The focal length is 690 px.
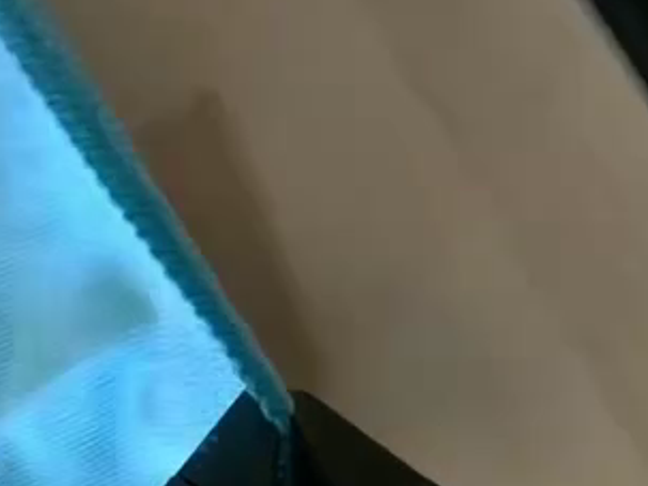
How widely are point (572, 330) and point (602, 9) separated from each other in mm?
89

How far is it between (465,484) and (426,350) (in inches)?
1.51

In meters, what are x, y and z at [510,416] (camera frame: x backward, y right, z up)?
(-0.195, 0.050, -0.048)

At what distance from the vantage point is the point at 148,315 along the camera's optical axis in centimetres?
19.4

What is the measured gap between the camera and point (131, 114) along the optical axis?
0.21m

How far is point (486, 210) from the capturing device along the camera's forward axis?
0.662ft

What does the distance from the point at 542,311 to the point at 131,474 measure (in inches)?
4.84

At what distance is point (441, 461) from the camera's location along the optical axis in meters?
0.19

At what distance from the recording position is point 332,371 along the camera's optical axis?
19.7 cm

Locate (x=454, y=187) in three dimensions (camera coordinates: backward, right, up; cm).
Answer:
(-20.3, 3.5, 1.5)

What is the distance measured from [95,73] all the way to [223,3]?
4.4cm

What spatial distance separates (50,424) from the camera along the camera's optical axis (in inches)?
7.58

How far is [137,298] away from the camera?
0.20 meters

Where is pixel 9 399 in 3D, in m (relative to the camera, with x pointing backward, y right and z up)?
(-0.195, -0.095, -0.047)

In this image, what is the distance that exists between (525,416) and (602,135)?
0.260 feet

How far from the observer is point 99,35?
0.21 metres

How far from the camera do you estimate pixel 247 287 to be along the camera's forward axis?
200 millimetres

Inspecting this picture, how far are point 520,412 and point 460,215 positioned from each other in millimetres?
56
